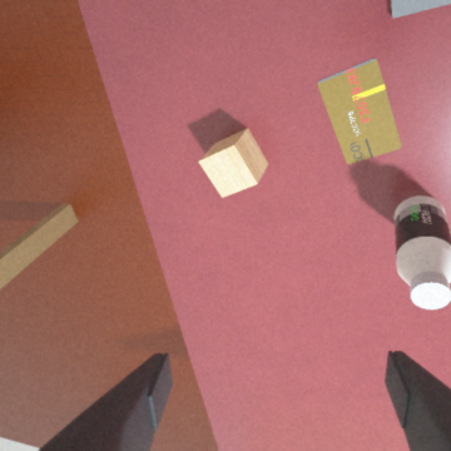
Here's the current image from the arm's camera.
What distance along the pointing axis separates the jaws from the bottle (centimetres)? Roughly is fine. 17 centimeters
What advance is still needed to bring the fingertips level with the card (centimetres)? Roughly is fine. 24 centimeters
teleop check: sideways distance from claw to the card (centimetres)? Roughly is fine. Right 8 centimeters
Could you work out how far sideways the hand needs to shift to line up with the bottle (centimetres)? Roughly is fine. Right 12 centimeters
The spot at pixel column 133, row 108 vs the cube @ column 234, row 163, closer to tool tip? The cube @ column 234, row 163
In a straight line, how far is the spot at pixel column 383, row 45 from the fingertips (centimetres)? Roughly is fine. 27 centimeters
